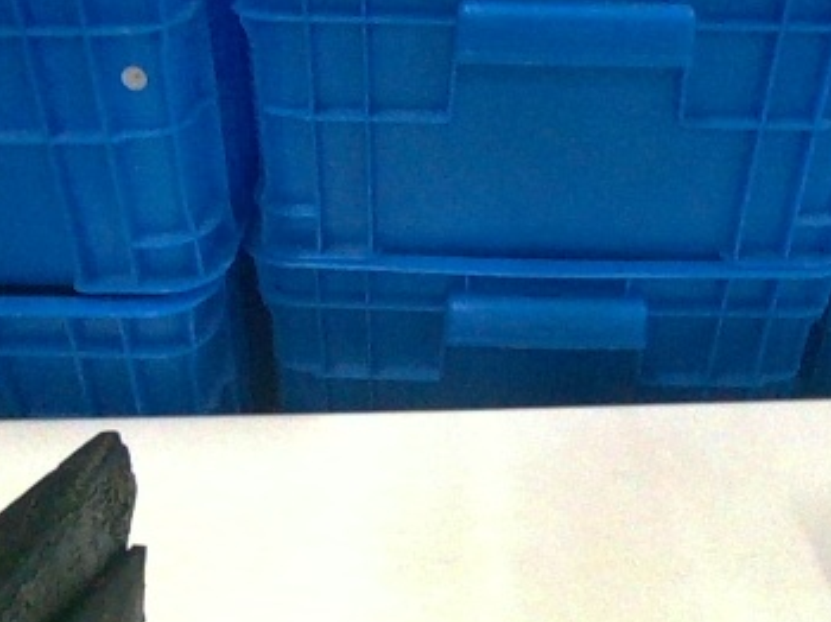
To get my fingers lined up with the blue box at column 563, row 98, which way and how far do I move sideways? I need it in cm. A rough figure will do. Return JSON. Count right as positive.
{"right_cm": 5}

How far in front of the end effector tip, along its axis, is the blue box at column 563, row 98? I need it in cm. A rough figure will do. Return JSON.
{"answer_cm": 34}

